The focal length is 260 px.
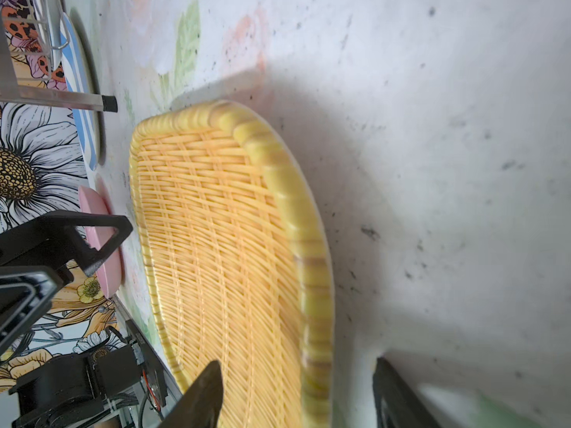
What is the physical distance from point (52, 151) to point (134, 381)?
0.495 metres

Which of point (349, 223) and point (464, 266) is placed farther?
point (349, 223)

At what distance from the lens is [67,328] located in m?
0.632

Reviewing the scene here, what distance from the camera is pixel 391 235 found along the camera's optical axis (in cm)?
8.1

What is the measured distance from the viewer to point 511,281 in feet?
0.197

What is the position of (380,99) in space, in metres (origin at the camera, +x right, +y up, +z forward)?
(0.028, 0.032, 0.077)

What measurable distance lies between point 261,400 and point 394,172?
12.5 cm

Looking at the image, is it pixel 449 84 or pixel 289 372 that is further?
pixel 289 372

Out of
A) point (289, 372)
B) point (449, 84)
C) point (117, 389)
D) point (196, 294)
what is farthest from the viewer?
point (117, 389)

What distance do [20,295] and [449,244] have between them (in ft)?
0.794

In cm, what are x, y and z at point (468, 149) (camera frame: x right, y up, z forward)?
(4.5, 1.5, 6.2)

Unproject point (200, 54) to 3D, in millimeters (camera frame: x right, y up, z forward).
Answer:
(-47, 82, 149)

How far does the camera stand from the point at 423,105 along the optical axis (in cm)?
6.8

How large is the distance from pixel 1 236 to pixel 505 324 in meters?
0.329

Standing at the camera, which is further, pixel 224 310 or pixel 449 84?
pixel 224 310

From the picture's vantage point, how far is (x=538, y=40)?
5.1 centimetres

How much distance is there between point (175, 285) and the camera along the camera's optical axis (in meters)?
0.208

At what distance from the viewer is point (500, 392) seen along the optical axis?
0.065 meters

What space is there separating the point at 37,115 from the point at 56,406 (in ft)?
1.748

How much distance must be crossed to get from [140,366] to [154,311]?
272mm

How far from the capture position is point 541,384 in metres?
0.058

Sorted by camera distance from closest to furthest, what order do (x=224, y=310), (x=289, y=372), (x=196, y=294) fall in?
(x=289, y=372) < (x=224, y=310) < (x=196, y=294)

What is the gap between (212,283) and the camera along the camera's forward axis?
162 mm
